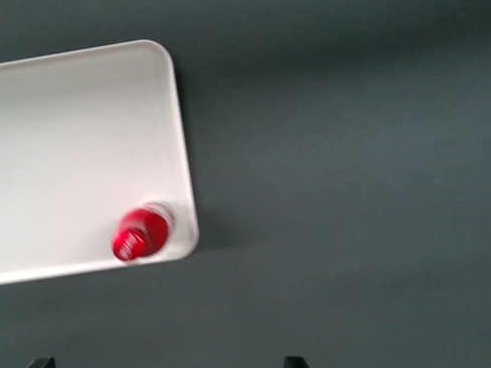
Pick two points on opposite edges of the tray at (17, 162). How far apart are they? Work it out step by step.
Real size ≈ 26.0 cm
Edges: (16, 61), (51, 276)
Apparent size = √((51 - 16)² + (276 - 61)²) = 218 px
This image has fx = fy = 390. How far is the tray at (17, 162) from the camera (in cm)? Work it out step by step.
Depth = focal length × real size / apparent size = 390 × 26.0 / 218 = 46.5 cm
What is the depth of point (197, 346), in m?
0.485
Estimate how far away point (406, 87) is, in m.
0.441
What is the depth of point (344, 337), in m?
0.476
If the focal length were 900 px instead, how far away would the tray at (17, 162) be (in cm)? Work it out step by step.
Depth = focal length × real size / apparent size = 900 × 26.0 / 218 = 107.3 cm
